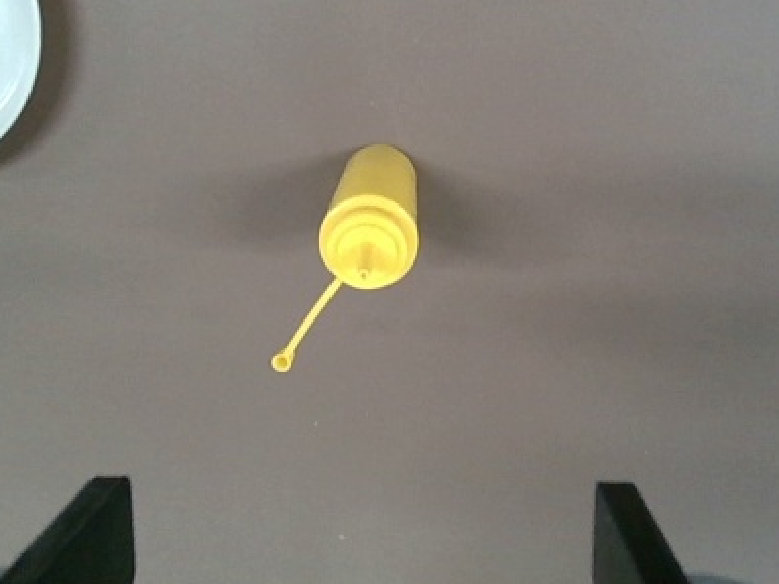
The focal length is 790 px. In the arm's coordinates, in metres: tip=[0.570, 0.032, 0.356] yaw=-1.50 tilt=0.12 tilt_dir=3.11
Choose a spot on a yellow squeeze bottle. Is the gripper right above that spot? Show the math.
Yellow squeeze bottle: pixel (369, 224)
Spot straight below the gripper: (398, 238)
Offset right in the image ≈ -0.014 m
Offset up in the image ≈ 0.007 m
Image right, in the arm's axes = (cos(yaw), sin(yaw)) = (cos(-1.50), sin(-1.50)) = (0.071, -0.997)
Image up, in the arm's axes = (-sin(yaw), cos(yaw)) = (0.997, 0.071)
Move = offset right * image right + offset up * image up = -0.014 * (0.071, -0.997) + 0.007 * (0.997, 0.071) = (0.006, 0.014) m
Target = tip + move = (0.570, 0.032) + (0.006, 0.014) = (0.576, 0.046) m
Length of the move = sqrt(0.006^2 + 0.014^2) = 0.015 m
Lined up (within 0.02 m)? 0.015 < 0.02, so yes
